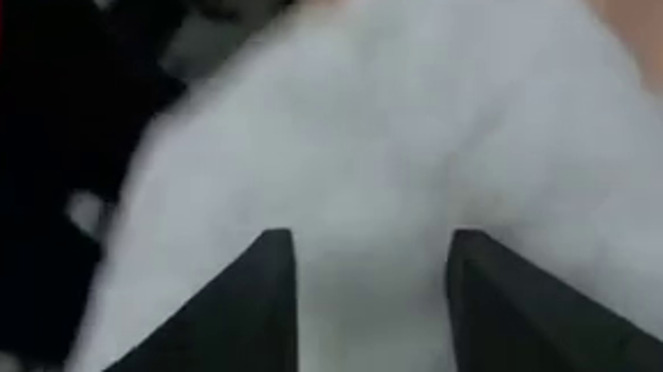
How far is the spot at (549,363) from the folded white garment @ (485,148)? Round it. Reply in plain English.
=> 5 cm or so.
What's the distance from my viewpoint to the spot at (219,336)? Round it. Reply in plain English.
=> Roughly 7 cm from the viewpoint.
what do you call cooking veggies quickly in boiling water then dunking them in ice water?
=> blanching
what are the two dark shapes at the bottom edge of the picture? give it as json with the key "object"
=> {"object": "gripper fingers"}
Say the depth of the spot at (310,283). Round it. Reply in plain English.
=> The spot at (310,283) sits about 12 cm away.
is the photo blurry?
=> yes, quite blurry
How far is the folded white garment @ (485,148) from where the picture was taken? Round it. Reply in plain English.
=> Around 12 cm.
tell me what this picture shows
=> a blurry close-up of something white and soft-looking, like cloth, with two dark gripper fingers in front of it and a dark area on the left.
